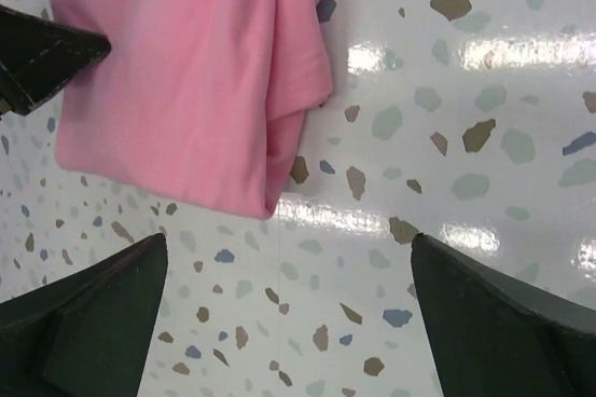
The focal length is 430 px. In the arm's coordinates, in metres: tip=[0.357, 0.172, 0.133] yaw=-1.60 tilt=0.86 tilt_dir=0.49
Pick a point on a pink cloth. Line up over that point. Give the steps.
Pink cloth: at (191, 112)
Spot straight below the gripper: (390, 196)
Error right in the image ≈ -0.119 m
Error up in the image ≈ 0.050 m
Image right, in the arm's axes = (cos(yaw), sin(yaw)) = (cos(-1.60), sin(-1.60)) = (-0.029, -1.000)
Image up, in the arm's axes = (-sin(yaw), cos(yaw)) = (1.000, -0.029)
Move = error right * image right + error up * image up = -0.119 * (-0.029, -1.000) + 0.050 * (1.000, -0.029) = (0.053, 0.118) m
New position = tip + move = (0.357, 0.172) + (0.053, 0.118) = (0.410, 0.290) m
Length of the move = sqrt(0.053^2 + 0.118^2) = 0.129 m
Lined up already (within 0.02 m)? 0.129 >= 0.02, so no
